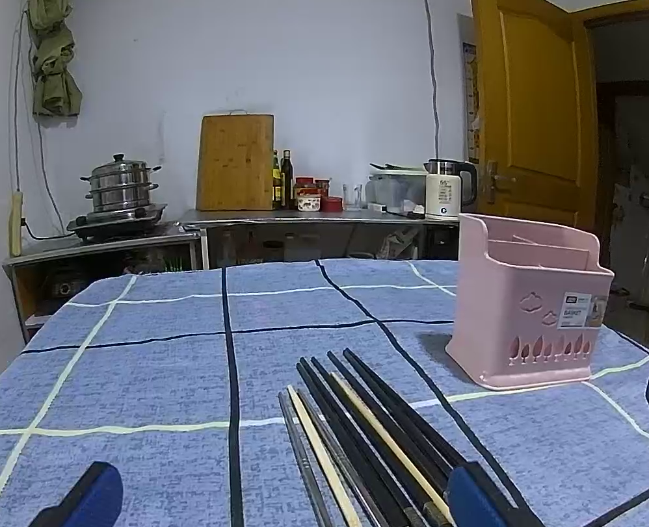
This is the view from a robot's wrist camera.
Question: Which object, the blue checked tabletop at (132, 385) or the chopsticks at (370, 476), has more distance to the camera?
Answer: It's the blue checked tabletop.

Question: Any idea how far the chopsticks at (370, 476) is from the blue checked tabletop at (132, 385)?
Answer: I'd say 212 mm.

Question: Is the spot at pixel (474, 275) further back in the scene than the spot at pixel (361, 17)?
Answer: Nope

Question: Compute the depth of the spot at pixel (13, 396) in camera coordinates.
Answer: Around 260 mm.

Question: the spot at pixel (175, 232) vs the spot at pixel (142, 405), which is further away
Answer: The spot at pixel (175, 232) is the farther one.

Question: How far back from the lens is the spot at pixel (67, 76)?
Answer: 1391 mm, roughly.

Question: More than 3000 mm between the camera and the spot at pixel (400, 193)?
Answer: Nope

